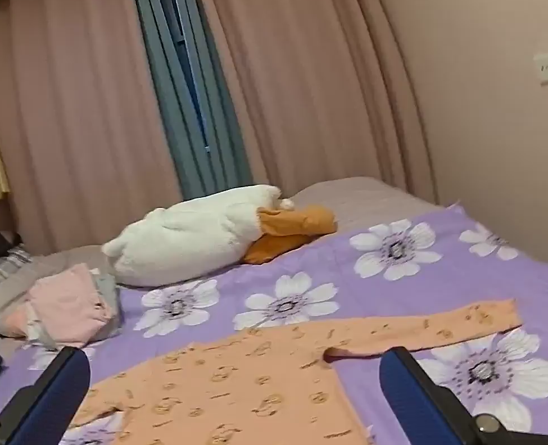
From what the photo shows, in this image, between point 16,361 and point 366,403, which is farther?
point 16,361

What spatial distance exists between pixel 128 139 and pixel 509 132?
1861 mm

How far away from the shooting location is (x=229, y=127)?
5.868 ft

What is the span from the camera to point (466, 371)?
0.432m

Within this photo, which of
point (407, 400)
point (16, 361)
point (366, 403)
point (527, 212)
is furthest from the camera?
point (527, 212)

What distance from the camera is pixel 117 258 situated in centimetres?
98.9

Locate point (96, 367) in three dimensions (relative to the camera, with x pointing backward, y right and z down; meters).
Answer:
(-0.687, -0.411, 0.335)

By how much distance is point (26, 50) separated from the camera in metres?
1.586

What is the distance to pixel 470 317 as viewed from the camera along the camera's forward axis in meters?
0.575

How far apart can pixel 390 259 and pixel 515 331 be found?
0.435 m

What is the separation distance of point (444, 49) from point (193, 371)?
1.671 m

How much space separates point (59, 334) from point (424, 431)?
101.5 centimetres

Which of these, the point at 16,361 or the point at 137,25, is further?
the point at 137,25

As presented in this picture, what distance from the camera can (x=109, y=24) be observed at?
5.344 feet

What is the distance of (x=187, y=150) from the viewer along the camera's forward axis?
5.882 feet

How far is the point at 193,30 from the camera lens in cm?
164.6

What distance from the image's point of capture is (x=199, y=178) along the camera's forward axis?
182.8 centimetres

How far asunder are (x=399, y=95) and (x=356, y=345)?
1.630 metres

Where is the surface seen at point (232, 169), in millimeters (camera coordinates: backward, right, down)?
(-1828, -217, -283)

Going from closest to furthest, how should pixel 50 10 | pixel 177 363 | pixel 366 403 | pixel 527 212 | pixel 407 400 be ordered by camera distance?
1. pixel 407 400
2. pixel 366 403
3. pixel 177 363
4. pixel 527 212
5. pixel 50 10

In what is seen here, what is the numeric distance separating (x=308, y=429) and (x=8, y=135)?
7.468 feet

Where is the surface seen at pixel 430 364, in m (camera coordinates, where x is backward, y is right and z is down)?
(-0.484, 0.256, 0.219)
